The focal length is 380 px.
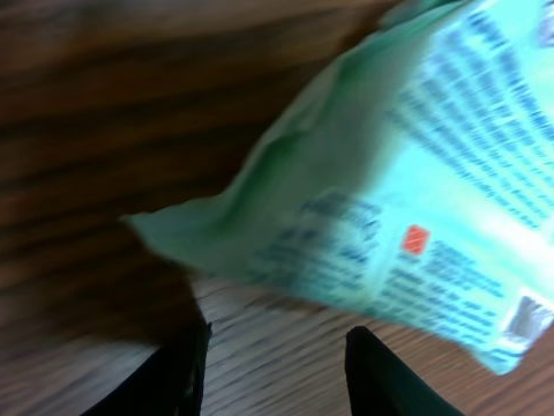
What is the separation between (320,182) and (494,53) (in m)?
0.04

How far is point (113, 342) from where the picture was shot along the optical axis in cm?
9.2

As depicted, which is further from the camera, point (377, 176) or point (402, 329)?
point (402, 329)

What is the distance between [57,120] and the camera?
2.83 inches

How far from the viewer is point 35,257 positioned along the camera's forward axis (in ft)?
0.26

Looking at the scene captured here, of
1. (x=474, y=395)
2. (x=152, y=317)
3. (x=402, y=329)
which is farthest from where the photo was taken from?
(x=474, y=395)

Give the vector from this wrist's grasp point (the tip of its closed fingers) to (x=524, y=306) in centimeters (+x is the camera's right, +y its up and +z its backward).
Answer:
(6.5, 0.8, -0.3)

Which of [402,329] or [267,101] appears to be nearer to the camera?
[267,101]

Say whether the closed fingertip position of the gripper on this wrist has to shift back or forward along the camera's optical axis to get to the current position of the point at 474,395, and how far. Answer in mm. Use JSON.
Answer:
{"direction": "forward", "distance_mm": 54}

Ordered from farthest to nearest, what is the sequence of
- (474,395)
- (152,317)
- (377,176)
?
(474,395), (152,317), (377,176)

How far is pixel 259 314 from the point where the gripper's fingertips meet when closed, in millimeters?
11

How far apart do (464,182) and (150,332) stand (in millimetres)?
82

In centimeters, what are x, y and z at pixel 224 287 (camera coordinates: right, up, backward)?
(-1.4, -2.0, -9.7)

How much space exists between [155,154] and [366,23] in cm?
5.6

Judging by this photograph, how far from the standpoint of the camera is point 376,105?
0.225ft

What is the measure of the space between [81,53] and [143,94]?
13 millimetres

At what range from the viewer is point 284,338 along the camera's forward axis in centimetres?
10.8

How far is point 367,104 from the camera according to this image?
0.07 m

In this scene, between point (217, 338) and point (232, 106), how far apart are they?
0.06m

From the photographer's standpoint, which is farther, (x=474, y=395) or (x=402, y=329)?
(x=474, y=395)

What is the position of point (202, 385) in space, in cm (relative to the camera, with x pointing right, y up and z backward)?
(-2.0, -4.7, -9.9)

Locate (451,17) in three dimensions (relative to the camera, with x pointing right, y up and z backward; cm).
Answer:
(3.3, 3.5, -6.9)

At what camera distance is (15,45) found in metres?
0.07

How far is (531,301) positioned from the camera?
98 millimetres

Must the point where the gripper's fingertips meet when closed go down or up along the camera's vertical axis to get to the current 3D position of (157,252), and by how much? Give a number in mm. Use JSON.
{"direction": "up", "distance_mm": 24}

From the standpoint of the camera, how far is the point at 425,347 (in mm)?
129
